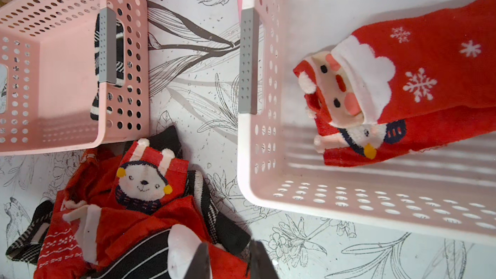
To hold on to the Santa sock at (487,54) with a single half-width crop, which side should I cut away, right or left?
left

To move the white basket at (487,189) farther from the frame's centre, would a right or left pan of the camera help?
left

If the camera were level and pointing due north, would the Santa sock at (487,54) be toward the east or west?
east

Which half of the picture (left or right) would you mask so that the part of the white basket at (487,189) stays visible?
left

